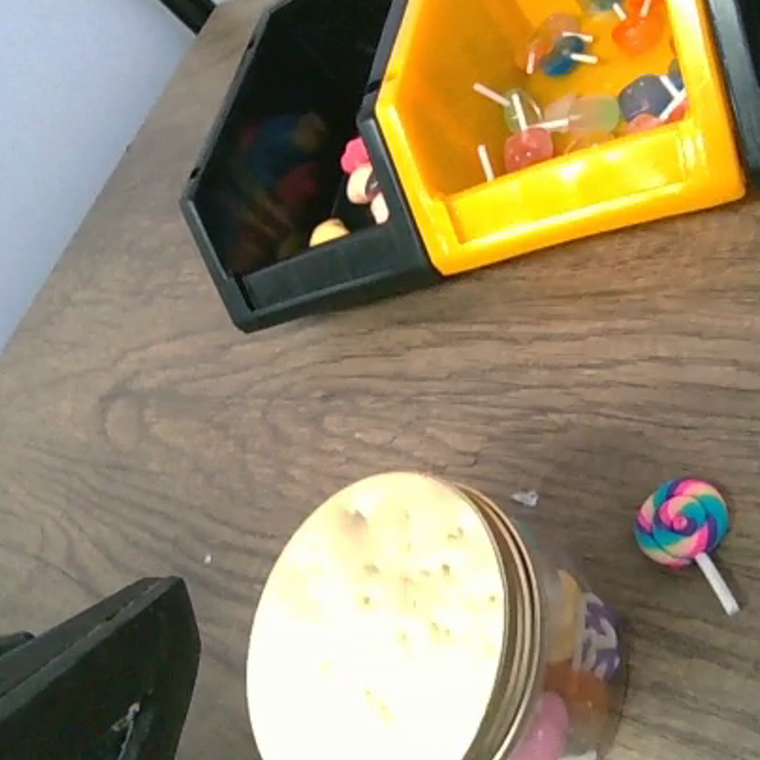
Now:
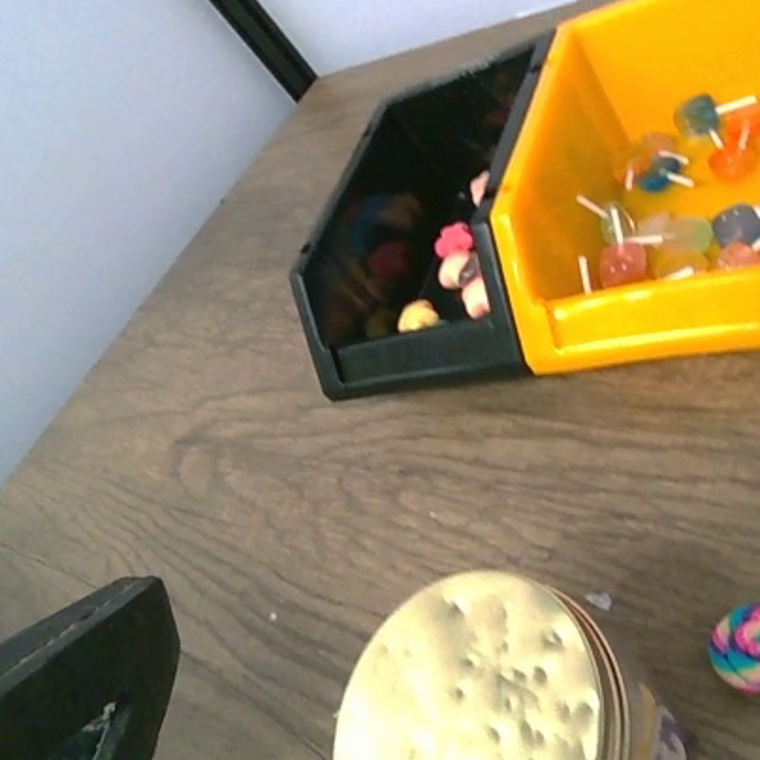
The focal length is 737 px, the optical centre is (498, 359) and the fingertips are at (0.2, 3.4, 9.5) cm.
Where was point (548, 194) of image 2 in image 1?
[442, 85]
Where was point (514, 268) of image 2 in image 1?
[407, 163]
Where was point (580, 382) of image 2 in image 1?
[495, 281]
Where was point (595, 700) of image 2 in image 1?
[499, 588]
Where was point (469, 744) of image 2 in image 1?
[379, 648]
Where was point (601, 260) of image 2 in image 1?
[505, 150]
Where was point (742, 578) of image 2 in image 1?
[666, 456]
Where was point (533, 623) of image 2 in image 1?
[435, 520]
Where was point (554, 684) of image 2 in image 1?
[460, 578]
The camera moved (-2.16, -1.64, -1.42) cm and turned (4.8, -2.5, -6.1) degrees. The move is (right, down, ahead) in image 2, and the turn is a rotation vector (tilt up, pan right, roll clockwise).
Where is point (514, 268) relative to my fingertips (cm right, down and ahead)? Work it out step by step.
Match in image 1: (407, 163)
Lens distortion: small
Without the rotation = (407, 163) rotated by (-4.8, 2.5, 6.1) degrees = (458, 222)
Parallax in x = 458 - 514 = -56 px
Pixels from centre = 458 - 498 = -40 px
Depth = (focal length * move right - pixels from centre * move ahead) / parallax = (737 * (-2.16) - (-40) * (-1.42)) / (-56) = (-1591.92 - 56.8) / (-56) = -1648.72 / (-56) = 29.4 cm
Right of the camera = (x - centre x) * depth / focal length = (514 - 498) * 29.4 / 737 = 0.6 cm
Down from the camera = (y - centre y) * depth / focal length = (268 - 359) * 29.4 / 737 = -3.6 cm
From the fingertips = (right, down, depth) - fingertips = (0.6, -3.6, 29.4) - (0.2, 3.4, 9.5) = (0.4, -7.0, 19.9) cm
Between the fingers? no
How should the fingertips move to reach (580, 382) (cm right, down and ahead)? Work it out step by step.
Match in image 1: (495, 281)
Lens distortion: small
Without the rotation = (495, 281) rotated by (-4.8, 2.5, 6.1) degrees = (532, 345)
Parallax in x = 532 - 580 = -48 px
Pixels from centre = 532 - 498 = 34 px
Depth = (focal length * move right - pixels from centre * move ahead) / parallax = (737 * (-2.16) - 34 * (-1.42)) / (-48) = (-1591.92 - (-48.28)) / (-48) = -1543.64 / (-48) = 32.2 cm
Right of the camera = (x - centre x) * depth / focal length = (580 - 498) * 32.2 / 737 = 3.6 cm
Down from the camera = (y - centre y) * depth / focal length = (382 - 359) * 32.2 / 737 = 1.0 cm
From the fingertips = (right, down, depth) - fingertips = (3.6, 1.0, 32.2) - (0.2, 3.4, 9.5) = (3.4, -2.4, 22.7) cm
Between the fingers? no
